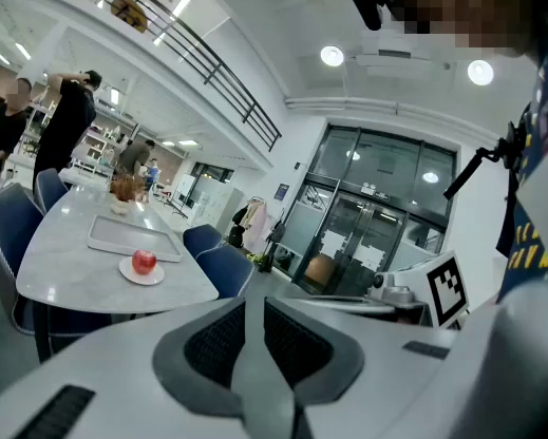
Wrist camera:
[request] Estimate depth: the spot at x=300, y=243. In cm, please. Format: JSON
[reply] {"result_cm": 370}
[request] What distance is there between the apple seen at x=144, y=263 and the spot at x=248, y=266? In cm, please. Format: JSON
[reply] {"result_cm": 55}
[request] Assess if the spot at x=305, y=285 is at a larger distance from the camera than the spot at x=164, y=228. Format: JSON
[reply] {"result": true}
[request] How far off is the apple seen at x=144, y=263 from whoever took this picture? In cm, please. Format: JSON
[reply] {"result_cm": 38}
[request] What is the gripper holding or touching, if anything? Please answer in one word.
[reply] Nothing
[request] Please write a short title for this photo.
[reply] Robot gripper's view of an indoor workspace
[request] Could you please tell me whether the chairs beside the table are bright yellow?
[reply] No, the chairs beside the table are dark blue.
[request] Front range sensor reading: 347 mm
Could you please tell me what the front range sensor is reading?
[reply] The front range sensor is reading 347 mm.
